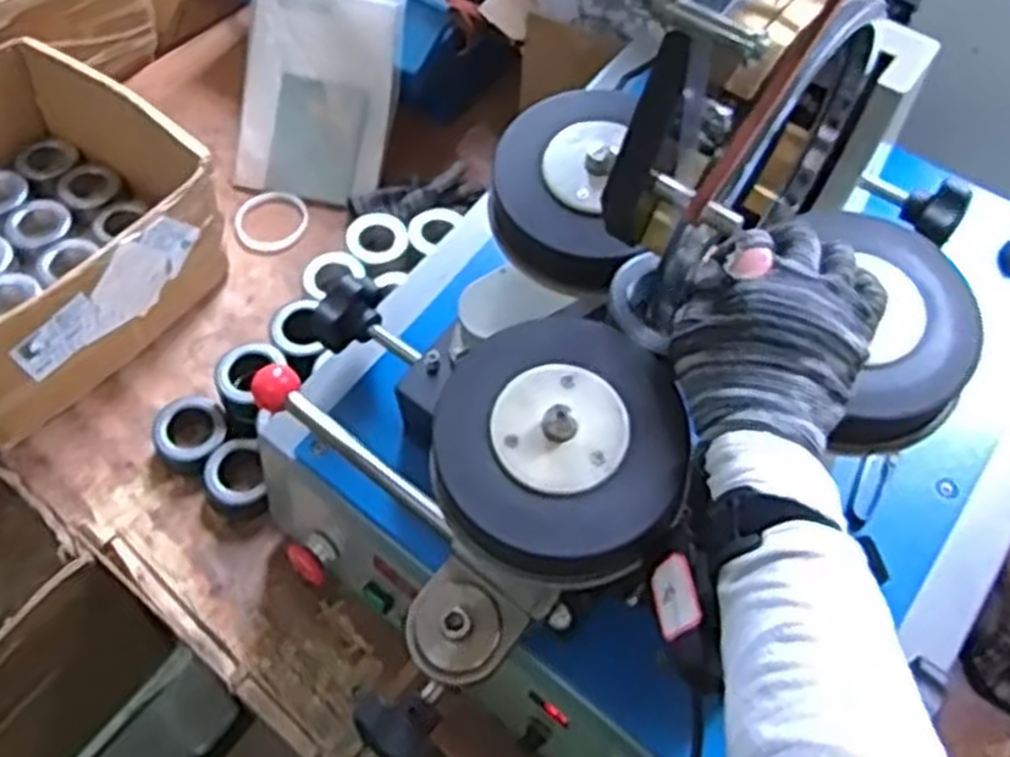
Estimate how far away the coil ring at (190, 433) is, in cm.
93.4
